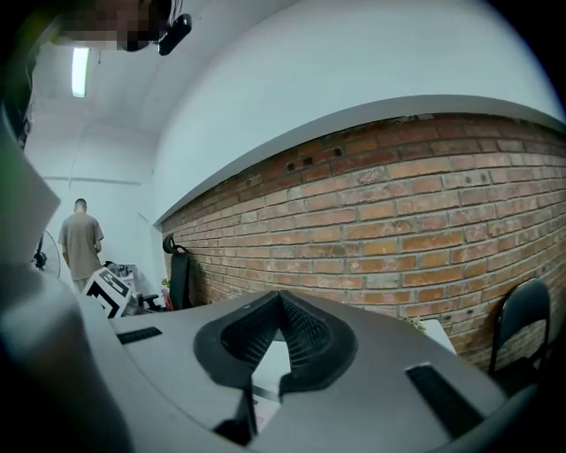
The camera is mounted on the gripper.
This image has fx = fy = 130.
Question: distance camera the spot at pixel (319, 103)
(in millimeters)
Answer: 317 millimeters

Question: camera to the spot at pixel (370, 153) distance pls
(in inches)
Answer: 15.0 inches

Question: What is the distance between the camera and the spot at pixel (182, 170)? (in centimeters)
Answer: 80.6 centimeters

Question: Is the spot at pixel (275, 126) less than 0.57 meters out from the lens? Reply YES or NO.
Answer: YES

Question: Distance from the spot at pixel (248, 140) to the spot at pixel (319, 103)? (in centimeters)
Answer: 29.2 centimeters

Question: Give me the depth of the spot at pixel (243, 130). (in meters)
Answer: 0.476 meters

